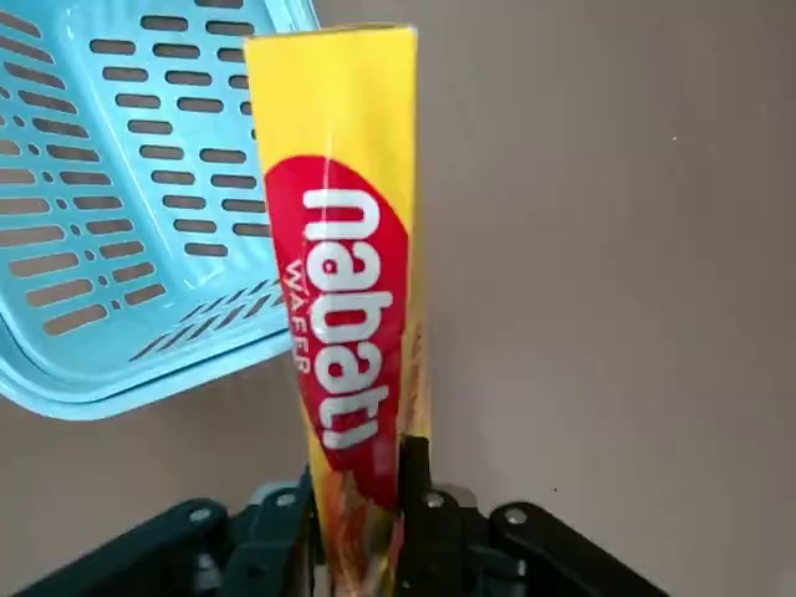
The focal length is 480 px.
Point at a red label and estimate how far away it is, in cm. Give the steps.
Pixel: (341, 241)
Endpoints: (293, 340), (405, 323)
Apparent size = √((405 - 293)² + (340 - 323)²) = 113 px
True size ≈ 2.1 cm
Distance from the camera = focal length · true size / apparent size = 480 · 2.1 / 113 = 8.9 cm
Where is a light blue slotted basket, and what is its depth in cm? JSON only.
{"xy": [139, 289], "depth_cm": 37.5}
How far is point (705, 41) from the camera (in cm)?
38.7
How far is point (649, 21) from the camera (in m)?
0.383
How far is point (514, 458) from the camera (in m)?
0.462
